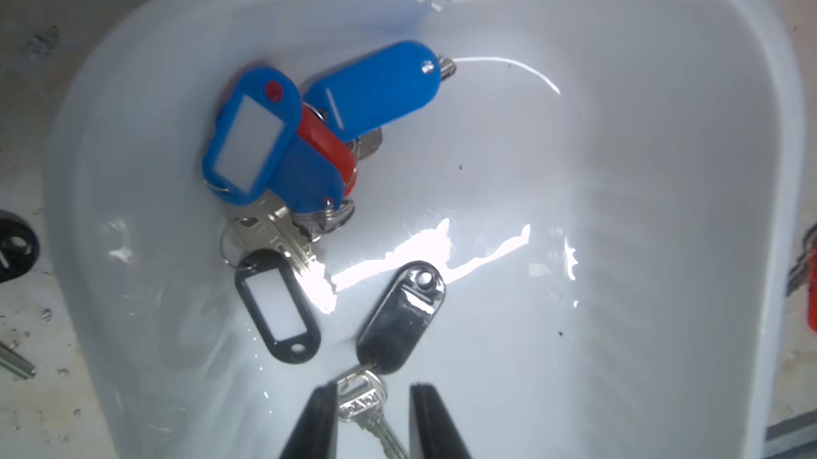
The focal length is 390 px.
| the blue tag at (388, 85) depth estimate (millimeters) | 126 |
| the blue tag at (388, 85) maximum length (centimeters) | 4.1 |
